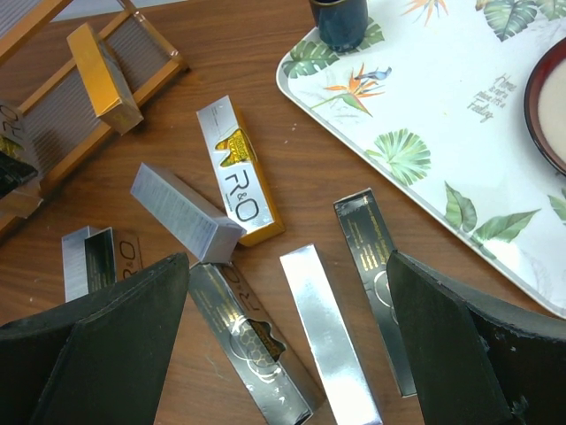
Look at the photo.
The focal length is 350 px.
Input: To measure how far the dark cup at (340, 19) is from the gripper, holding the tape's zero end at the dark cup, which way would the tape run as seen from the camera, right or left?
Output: Left.
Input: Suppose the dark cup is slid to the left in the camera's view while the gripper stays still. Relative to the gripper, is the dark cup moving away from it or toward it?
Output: Toward it.
